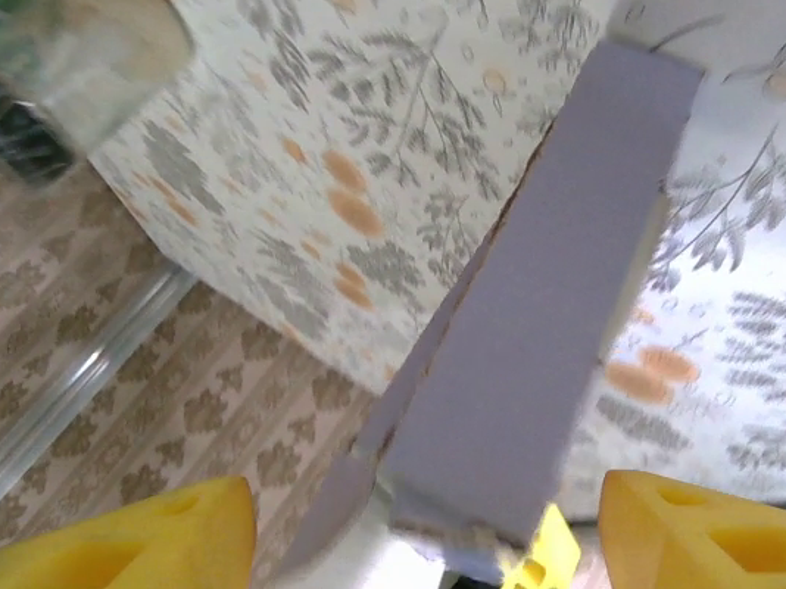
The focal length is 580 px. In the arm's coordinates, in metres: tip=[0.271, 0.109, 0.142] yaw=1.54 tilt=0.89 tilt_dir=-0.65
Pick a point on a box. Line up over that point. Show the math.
Box: pixel (549, 312)
Going straight down, the gripper lands at: (732, 27)
Offset right in the image ≈ -0.001 m
Offset up in the image ≈ -0.010 m
Image right, in the arm's axes = (cos(yaw), sin(yaw)) = (cos(1.54), sin(1.54)) = (0.031, 1.000)
Image up, in the arm's axes = (-sin(yaw), cos(yaw)) = (-1.000, 0.031)
Move = offset right · image right + offset up · image up = -0.001 · (0.031, 1.000) + (-0.010) · (-1.000, 0.031) = (0.010, -0.001) m
New position = tip + move = (0.271, 0.109) + (0.010, -0.001) = (0.281, 0.108) m
Length of the move = √(0.010² + (-0.001)²) = 0.010 m
Lined up before moving (within 0.02 m)? 0.010 < 0.02, so yes
